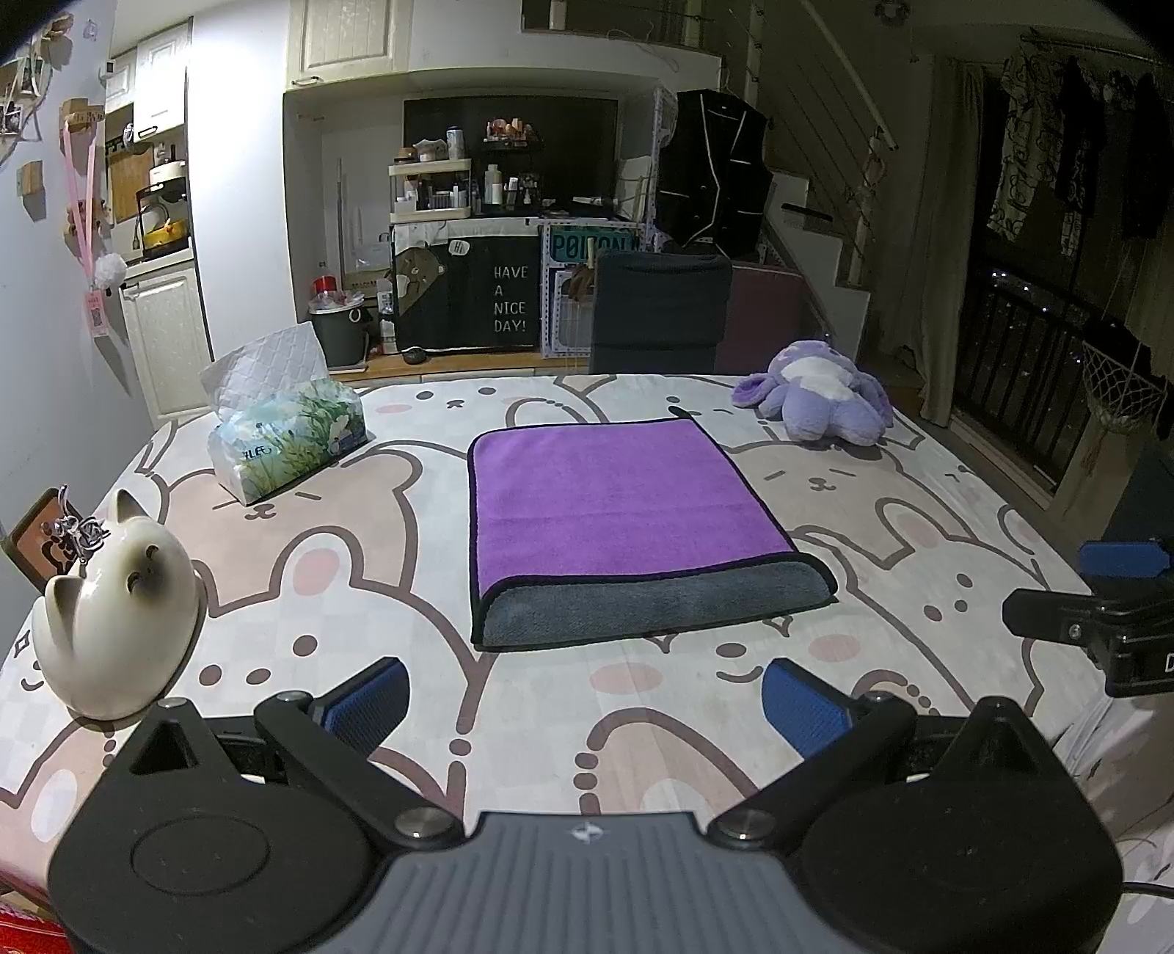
Query: In a copy of this image mirrored left-to-right, is the purple plush toy to the left or right of the grey underside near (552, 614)?
Result: Left.
Query: If the image were flipped only top to bottom, which side of the tissue pack would the purple plush toy be on, left or right?
Result: Right.
Query: Put a dot at the midpoint of the tissue pack and the grey underside: is the tissue pack to the dot's left or right?
Result: Left.
Query: Stretching a string straight from the camera to each, which of the grey underside or the purple plush toy needs less string?
Result: The grey underside.
